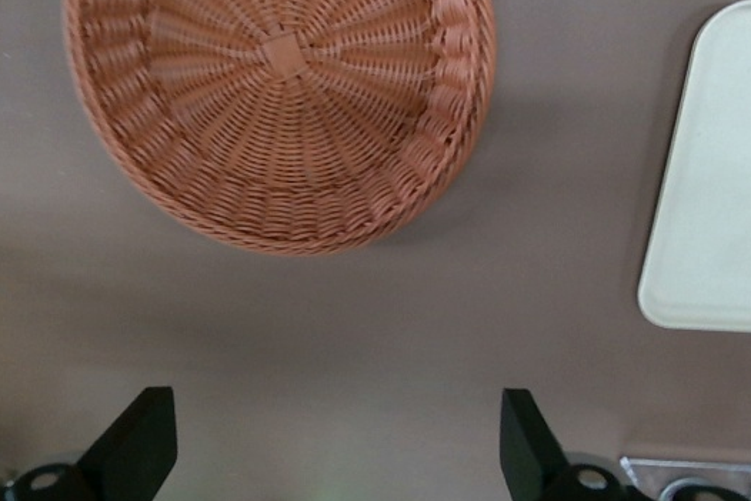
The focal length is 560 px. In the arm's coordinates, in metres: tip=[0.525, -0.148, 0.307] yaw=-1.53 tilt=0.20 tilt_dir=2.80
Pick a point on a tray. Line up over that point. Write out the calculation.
Tray: pixel (744, 167)
Going straight down, the gripper lands at: (393, 159)
Offset right in the picture ≈ 0.276 m
Offset up in the picture ≈ -0.009 m
Picture right, in the arm's axes = (cos(yaw), sin(yaw)) = (cos(-1.53), sin(-1.53)) = (0.041, -0.999)
Picture up, in the arm's axes = (-sin(yaw), cos(yaw)) = (0.999, 0.041)
Move = offset right × picture right + offset up × picture up = 0.276 × (0.041, -0.999) + (-0.009) × (0.999, 0.041) = (0.002, -0.276) m
New position = tip + move = (0.525, -0.148) + (0.002, -0.276) = (0.527, -0.424) m
Distance to move = √(0.002² + (-0.276)²) = 0.276 m
Lined up to begin with (within 0.02 m)? 0.276 ≥ 0.02, so no
